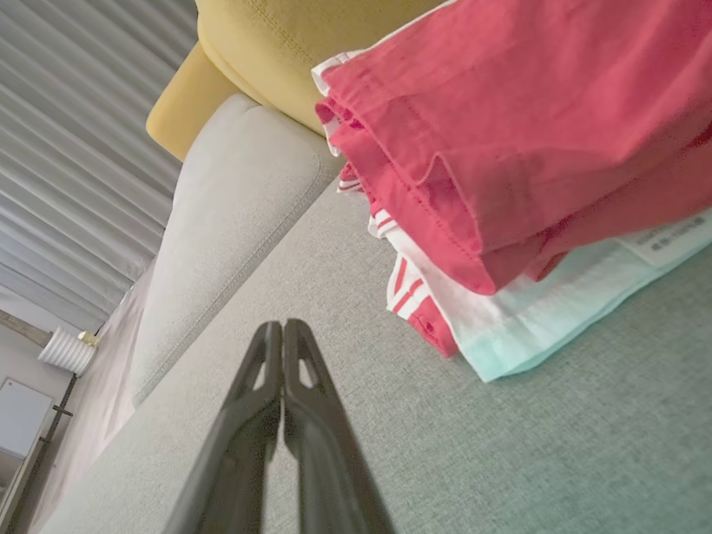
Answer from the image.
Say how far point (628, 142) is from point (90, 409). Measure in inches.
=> 111.9 inches
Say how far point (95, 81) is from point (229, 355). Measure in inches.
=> 147.5 inches
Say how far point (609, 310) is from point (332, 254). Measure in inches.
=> 7.3 inches
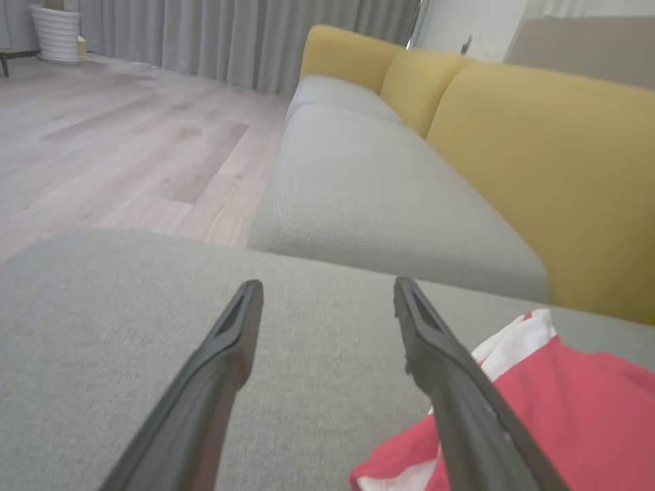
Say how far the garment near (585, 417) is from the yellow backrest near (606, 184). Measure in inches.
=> 21.0 inches
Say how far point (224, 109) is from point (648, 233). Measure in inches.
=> 98.6 inches
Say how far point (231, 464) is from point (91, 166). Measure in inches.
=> 55.7 inches
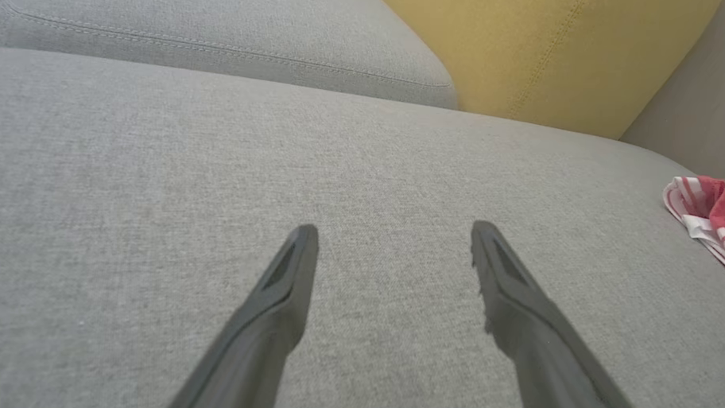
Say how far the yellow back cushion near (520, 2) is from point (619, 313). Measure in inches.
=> 19.0 inches
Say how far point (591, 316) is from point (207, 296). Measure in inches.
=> 6.7 inches
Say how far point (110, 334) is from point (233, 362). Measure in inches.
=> 2.9 inches
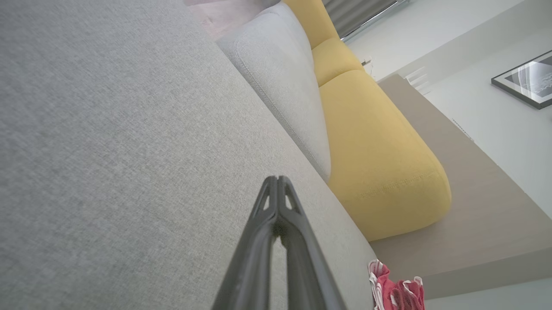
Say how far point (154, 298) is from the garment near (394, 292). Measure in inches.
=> 19.5 inches
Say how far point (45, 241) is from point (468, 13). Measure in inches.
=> 102.7 inches
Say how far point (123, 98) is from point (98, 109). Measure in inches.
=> 0.9 inches
